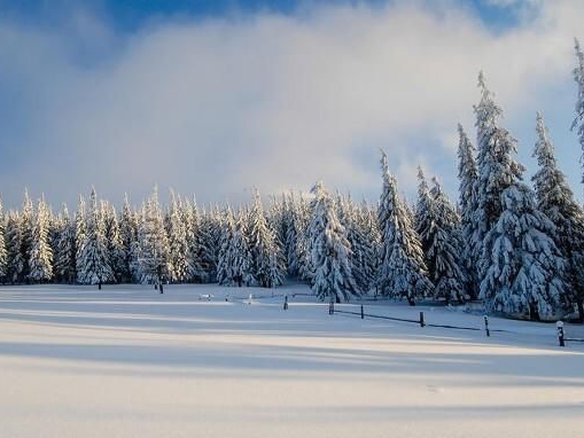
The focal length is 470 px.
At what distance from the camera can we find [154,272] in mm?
70314

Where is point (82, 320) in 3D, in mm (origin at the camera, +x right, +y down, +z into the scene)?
(-11356, 5492, 25233)

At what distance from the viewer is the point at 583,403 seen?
9.20m

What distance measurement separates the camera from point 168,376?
441 inches

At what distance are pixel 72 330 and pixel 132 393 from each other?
12.7 meters

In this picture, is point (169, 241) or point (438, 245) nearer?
point (438, 245)

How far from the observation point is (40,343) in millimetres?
16410

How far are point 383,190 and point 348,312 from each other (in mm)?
21028

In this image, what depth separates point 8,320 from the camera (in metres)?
25.0

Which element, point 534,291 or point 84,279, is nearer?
point 534,291

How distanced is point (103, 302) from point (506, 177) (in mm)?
34782

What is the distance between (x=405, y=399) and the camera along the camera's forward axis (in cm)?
915

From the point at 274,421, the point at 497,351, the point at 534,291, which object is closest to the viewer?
the point at 274,421

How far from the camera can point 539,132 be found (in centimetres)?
3668

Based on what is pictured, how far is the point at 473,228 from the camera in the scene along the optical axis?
133ft

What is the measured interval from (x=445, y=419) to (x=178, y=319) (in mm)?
20751

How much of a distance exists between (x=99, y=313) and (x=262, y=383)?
74.6 feet

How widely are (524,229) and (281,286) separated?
168ft

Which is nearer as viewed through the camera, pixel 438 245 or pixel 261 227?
pixel 438 245

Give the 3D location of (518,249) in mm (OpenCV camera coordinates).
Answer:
(15770, 2130, 33493)

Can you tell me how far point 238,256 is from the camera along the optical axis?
7622 cm

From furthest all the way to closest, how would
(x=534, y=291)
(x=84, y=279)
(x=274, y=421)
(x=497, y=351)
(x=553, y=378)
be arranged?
(x=84, y=279) > (x=534, y=291) > (x=497, y=351) > (x=553, y=378) > (x=274, y=421)

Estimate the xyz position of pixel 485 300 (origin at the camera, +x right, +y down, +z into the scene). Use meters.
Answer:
(14.69, 6.23, 36.31)
